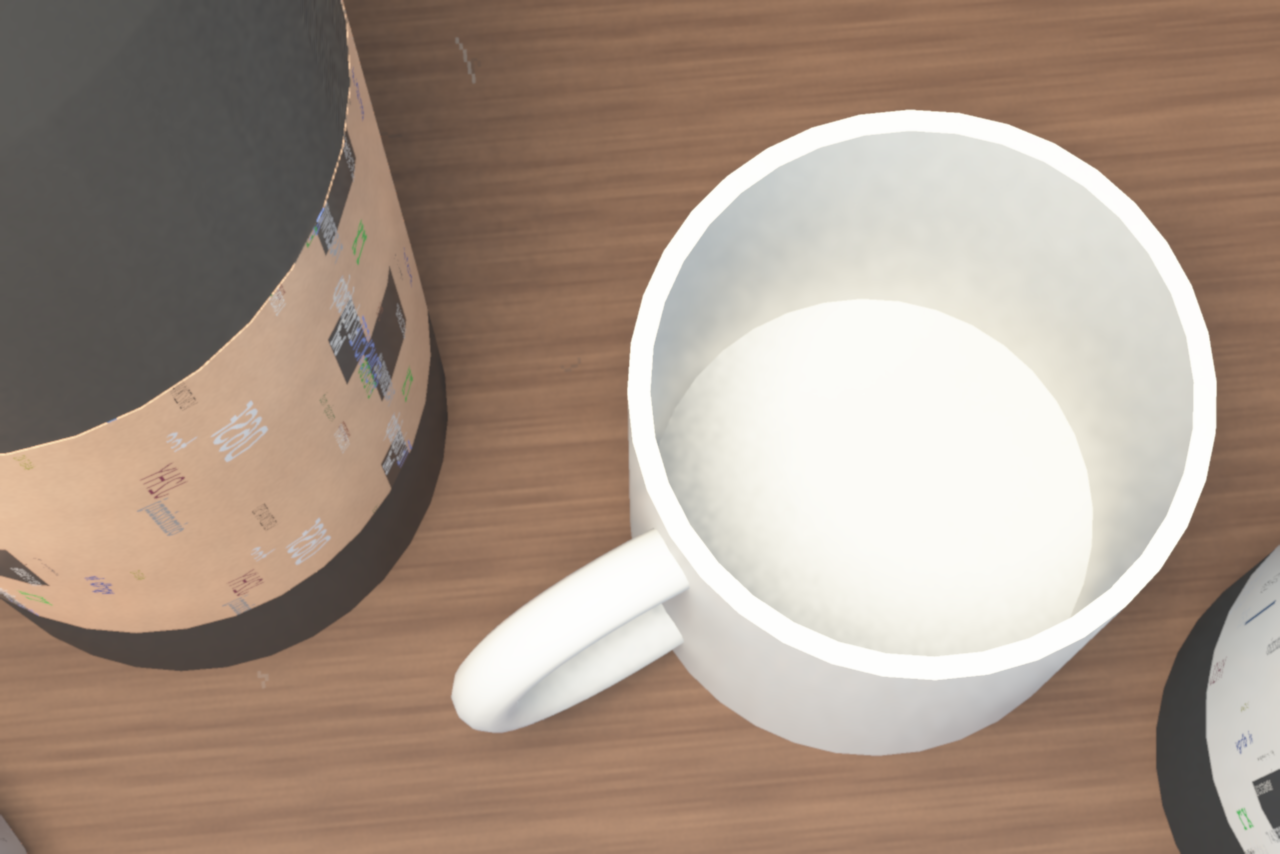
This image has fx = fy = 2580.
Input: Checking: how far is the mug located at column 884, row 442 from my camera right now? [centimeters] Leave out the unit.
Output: 43.9
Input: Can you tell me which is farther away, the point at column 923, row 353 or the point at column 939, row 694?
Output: point at column 923, row 353
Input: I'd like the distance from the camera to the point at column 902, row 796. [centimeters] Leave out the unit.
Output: 42.9
